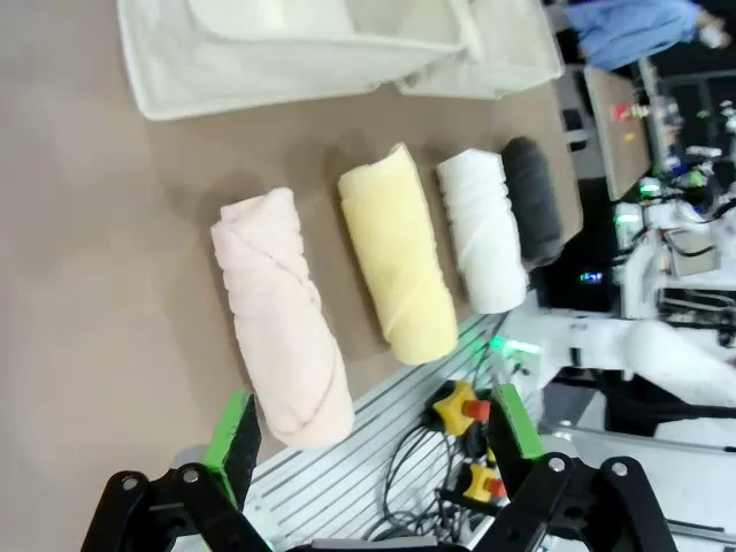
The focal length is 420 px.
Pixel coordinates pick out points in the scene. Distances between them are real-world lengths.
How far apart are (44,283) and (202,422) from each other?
174 millimetres

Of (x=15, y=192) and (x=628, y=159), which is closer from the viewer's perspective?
(x=15, y=192)

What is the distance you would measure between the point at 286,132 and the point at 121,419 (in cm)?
29.6

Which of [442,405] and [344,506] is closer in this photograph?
[344,506]

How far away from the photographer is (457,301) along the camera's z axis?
55.8 centimetres

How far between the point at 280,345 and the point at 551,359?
72.6 cm

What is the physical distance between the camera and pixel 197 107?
1.014ft

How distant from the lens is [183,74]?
0.789 ft

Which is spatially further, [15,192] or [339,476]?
[339,476]

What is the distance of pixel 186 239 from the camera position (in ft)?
1.043

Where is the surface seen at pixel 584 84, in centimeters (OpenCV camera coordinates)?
(96.2, -87.6, 152.5)

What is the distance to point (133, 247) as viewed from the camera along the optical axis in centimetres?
28.8

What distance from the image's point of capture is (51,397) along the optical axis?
23.9 centimetres

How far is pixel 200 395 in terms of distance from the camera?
325 mm

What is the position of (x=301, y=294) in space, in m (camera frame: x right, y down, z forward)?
(-0.049, 0.009, 0.311)

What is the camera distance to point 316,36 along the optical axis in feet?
0.780

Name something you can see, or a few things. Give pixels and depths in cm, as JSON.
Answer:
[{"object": "table", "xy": [104, 286], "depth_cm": 27.2}, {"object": "dark grey towel", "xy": [533, 200], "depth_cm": 60.8}, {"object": "pink towel", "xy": [282, 346], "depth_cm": 30.8}, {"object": "white towel", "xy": [483, 230], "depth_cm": 49.9}, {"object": "yellow towel", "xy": [397, 265], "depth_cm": 39.6}]

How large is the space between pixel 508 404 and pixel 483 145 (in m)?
0.566
